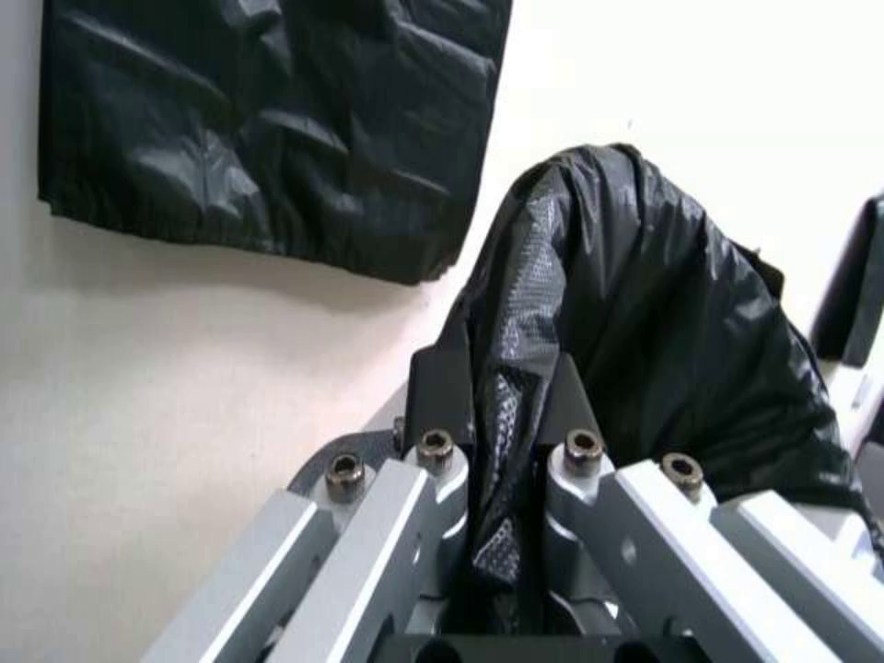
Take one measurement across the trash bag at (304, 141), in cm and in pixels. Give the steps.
True size ~ 32.1 cm
Edges: (40, 141), (485, 141)
Size in pixels = 485 - 40 = 445 px
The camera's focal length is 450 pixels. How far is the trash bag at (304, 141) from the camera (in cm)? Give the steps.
Depth = focal length * true size / size in pixels = 450 * 32.1 / 445 = 32.5 cm
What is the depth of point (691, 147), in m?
0.650
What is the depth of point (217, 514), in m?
0.435
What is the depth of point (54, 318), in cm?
32.8
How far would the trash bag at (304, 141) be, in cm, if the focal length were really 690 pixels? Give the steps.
Depth = focal length * true size / size in pixels = 690 * 32.1 / 445 = 49.8 cm
